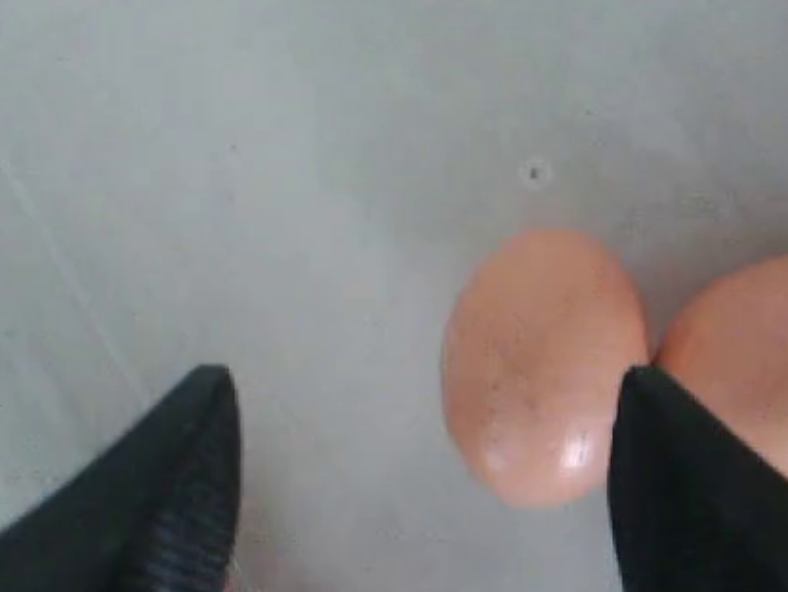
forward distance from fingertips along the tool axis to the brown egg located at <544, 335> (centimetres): 5.3
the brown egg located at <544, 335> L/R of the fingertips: right
